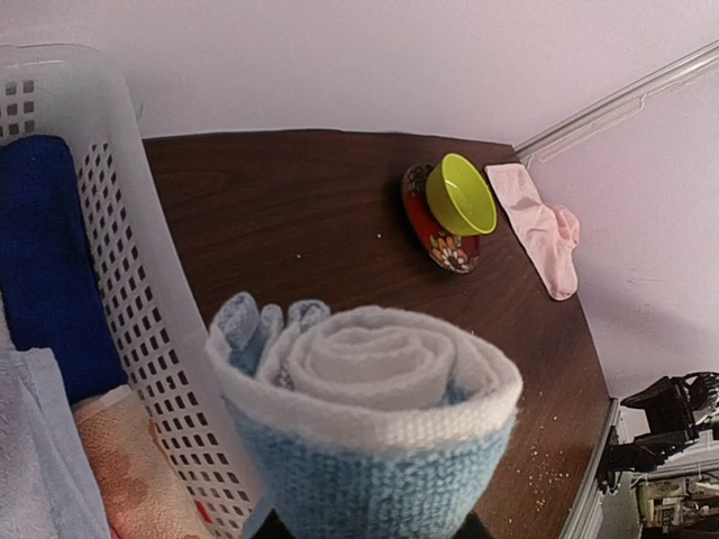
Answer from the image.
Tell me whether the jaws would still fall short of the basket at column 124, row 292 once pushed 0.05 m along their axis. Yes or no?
Yes
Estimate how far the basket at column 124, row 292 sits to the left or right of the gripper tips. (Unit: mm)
128 mm left, approximately.
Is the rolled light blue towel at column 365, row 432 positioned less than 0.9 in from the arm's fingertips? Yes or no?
No
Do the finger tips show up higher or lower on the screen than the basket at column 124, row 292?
The finger tips are lower in the shot.
